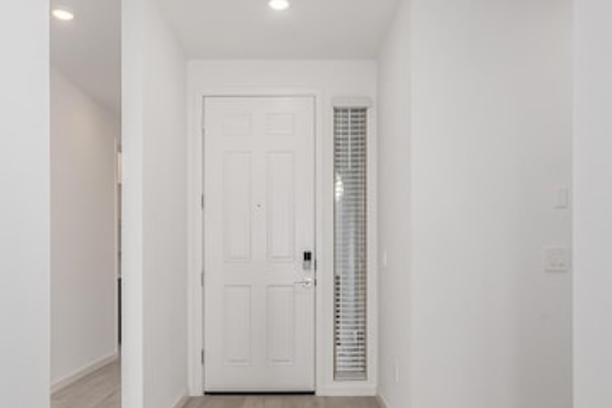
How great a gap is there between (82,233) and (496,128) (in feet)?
12.2

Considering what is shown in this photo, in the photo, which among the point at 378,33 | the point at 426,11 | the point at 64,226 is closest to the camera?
the point at 426,11

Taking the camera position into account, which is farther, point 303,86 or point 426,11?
point 303,86

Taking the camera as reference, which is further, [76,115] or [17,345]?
[76,115]

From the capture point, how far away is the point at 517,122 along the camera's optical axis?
3.10 metres

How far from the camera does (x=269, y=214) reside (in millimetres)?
4325

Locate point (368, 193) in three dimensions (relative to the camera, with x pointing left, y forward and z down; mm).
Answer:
(-476, 4304, -69)

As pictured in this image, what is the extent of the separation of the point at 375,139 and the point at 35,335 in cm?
313

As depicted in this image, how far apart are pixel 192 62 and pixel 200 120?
0.45 meters

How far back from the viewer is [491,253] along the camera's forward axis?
9.88 feet

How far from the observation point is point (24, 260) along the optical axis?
5.30ft

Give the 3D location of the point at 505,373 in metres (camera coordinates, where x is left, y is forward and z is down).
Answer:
(-1.07, 2.95, 0.92)

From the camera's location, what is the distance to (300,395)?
4184mm

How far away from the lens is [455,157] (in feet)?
10.0

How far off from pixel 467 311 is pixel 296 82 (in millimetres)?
2271

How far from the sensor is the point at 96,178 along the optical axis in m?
5.47

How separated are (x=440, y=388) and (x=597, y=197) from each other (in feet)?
5.30

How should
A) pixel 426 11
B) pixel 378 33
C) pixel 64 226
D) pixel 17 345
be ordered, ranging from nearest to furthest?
pixel 17 345 → pixel 426 11 → pixel 378 33 → pixel 64 226

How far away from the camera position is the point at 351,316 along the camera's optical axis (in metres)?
4.28

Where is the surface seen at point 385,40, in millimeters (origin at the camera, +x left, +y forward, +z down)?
(-545, 3978, -1120)

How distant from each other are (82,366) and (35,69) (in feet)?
12.6

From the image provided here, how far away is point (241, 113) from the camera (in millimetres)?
4374

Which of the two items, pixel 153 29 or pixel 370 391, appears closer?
pixel 153 29
